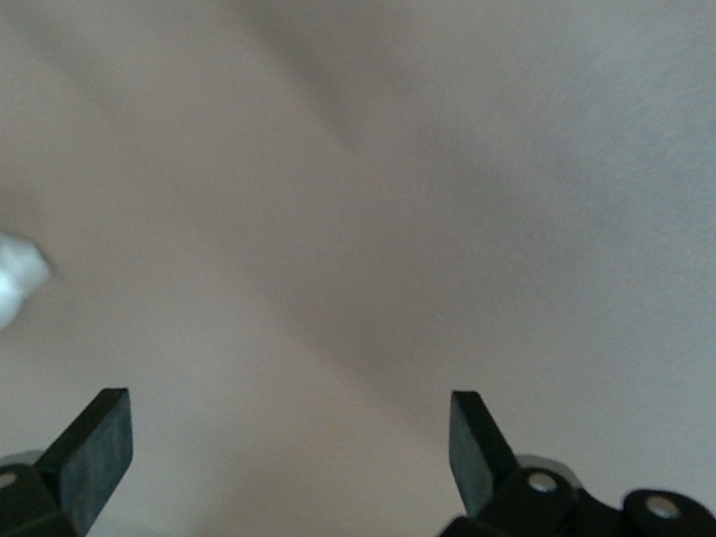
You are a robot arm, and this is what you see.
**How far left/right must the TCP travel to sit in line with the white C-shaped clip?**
left 15.6 cm

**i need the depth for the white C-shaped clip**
~28.2 cm

